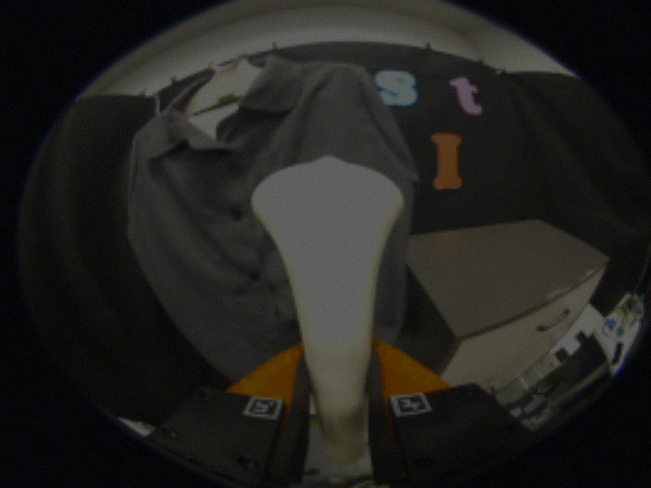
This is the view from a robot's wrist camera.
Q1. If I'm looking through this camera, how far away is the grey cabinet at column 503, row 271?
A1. 13.0 inches

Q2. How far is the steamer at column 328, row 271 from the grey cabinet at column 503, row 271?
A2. 16.3 inches

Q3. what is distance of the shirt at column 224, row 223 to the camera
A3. 11.5 inches

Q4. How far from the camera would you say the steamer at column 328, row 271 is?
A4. 4.1 inches

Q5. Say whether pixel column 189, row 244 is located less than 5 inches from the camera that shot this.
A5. no

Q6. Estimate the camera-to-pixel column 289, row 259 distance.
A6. 4.3 inches

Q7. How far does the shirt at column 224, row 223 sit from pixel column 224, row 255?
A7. 2.2 inches

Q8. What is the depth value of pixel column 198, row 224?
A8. 11.4 inches

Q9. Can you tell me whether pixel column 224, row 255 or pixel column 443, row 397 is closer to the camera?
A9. pixel column 443, row 397

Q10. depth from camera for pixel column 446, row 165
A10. 35.2 inches

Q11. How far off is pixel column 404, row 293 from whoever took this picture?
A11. 12.2 inches

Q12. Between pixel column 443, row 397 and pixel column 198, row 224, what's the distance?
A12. 13.6 inches

